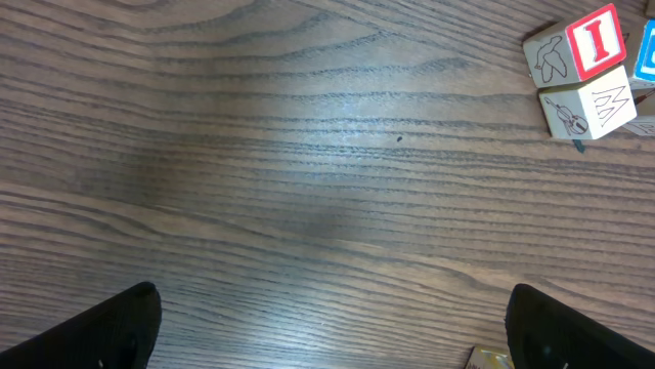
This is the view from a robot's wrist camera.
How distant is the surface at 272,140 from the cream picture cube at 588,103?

around 171 millimetres

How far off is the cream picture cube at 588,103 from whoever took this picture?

around 176 millimetres

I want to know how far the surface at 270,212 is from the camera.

around 189 millimetres

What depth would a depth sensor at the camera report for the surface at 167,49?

around 166 millimetres

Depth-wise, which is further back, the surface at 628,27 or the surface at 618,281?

the surface at 618,281

